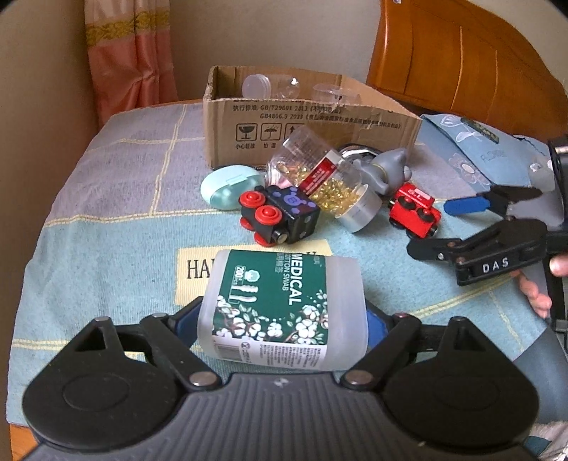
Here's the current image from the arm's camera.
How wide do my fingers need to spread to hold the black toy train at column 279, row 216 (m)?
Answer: I'd say 0.062 m.
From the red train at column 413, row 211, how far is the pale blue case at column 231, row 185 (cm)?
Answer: Close to 16.5 cm.
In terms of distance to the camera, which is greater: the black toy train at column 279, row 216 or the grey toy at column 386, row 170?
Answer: The grey toy is further away.
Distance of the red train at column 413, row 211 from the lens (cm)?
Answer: I'd estimate 21.9 cm.
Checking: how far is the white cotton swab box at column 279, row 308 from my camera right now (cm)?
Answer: The depth is 12.0 cm.
